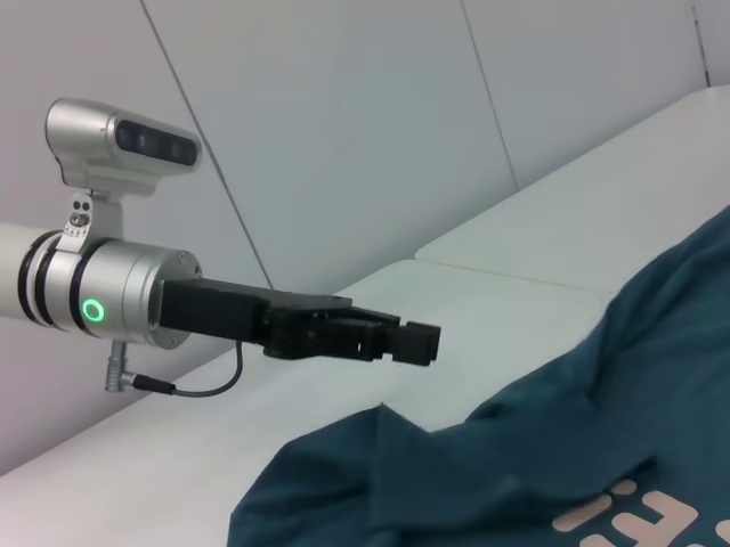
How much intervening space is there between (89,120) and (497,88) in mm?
695

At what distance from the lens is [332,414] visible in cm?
58.1

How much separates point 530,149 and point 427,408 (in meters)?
0.589

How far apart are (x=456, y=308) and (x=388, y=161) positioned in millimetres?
297

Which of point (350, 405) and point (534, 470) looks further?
point (350, 405)

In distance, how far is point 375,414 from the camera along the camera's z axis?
46.1cm

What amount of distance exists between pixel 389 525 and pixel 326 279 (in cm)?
53.0

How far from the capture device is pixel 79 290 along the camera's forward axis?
1.308ft

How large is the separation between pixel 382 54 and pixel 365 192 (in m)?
0.175

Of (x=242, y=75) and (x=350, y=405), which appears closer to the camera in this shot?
(x=350, y=405)

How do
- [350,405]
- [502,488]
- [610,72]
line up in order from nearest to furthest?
1. [502,488]
2. [350,405]
3. [610,72]

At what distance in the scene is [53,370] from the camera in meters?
0.768

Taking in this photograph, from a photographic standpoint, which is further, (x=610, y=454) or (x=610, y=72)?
(x=610, y=72)

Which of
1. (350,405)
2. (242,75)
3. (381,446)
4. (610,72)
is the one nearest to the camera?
(381,446)

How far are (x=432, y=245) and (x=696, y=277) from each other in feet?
1.292

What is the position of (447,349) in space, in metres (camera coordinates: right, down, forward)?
(0.067, 0.064, 0.611)

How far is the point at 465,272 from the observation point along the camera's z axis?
2.516ft

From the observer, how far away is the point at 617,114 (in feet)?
3.497

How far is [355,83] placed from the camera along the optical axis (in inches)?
34.32

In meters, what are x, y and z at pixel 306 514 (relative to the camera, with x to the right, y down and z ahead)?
(-0.040, 0.146, 0.426)

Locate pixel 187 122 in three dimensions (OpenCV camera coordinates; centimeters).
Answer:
(-20.8, -17.5, 78.6)

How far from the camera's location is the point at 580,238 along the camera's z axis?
73.0 centimetres

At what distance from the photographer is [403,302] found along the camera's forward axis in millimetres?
755
